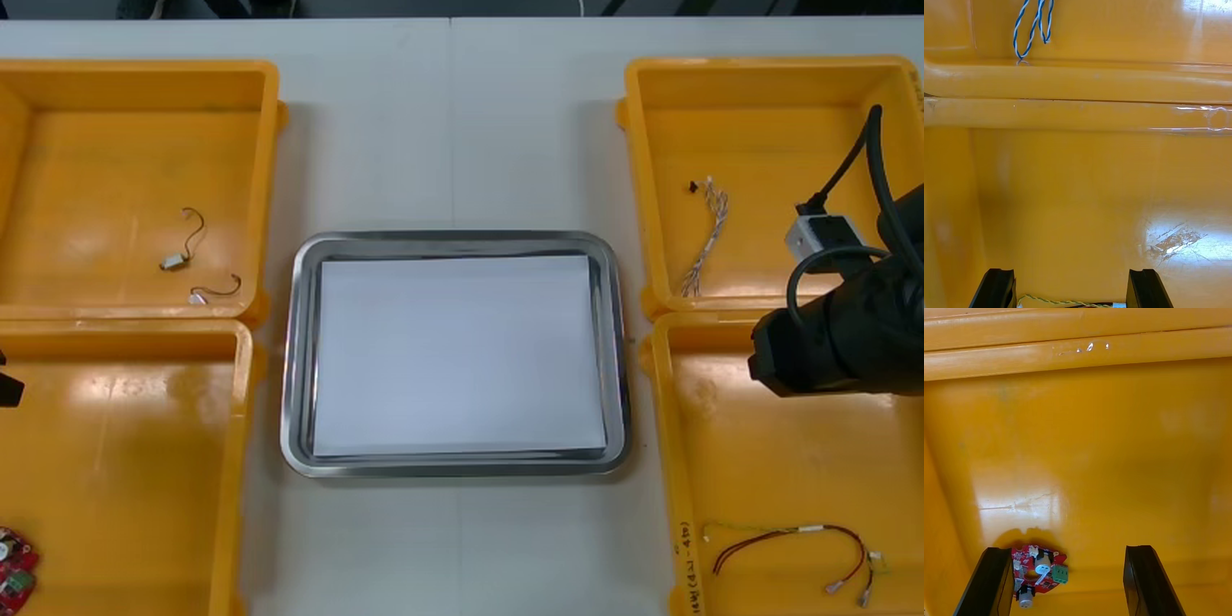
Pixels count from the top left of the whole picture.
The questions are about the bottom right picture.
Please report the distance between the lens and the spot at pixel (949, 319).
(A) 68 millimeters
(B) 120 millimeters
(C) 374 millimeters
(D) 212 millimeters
B
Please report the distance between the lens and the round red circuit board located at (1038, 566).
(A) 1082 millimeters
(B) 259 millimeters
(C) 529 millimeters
B
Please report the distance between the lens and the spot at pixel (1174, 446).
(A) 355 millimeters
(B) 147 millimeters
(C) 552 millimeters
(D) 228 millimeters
D
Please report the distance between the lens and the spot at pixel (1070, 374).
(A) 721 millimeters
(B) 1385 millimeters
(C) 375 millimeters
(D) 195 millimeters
D
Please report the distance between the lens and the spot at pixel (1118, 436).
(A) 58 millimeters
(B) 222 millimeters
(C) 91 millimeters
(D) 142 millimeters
B
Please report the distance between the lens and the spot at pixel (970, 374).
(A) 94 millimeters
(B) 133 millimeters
B
